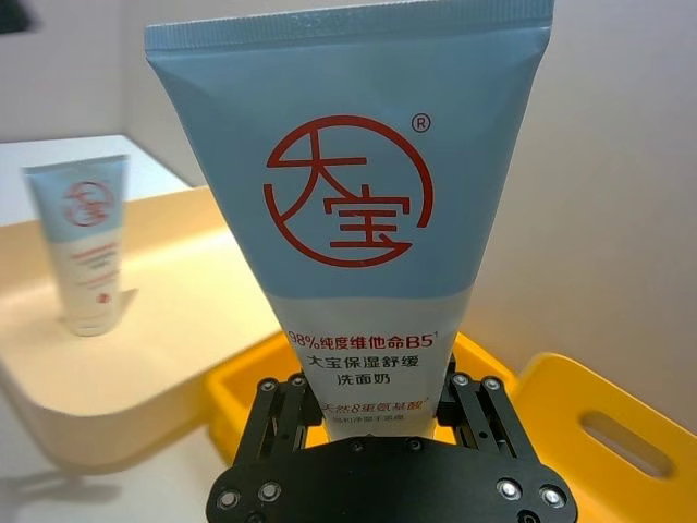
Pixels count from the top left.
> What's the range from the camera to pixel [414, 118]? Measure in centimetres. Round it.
8 centimetres
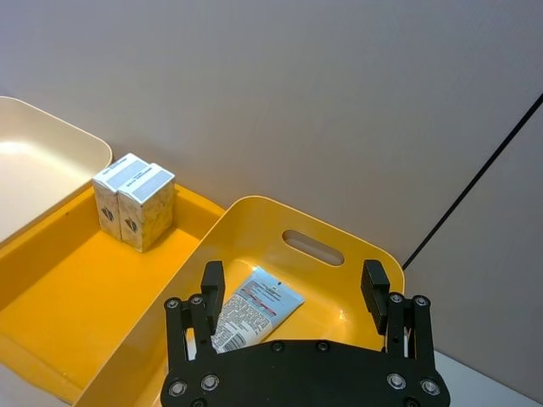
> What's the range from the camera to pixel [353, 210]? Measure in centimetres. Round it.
35 centimetres
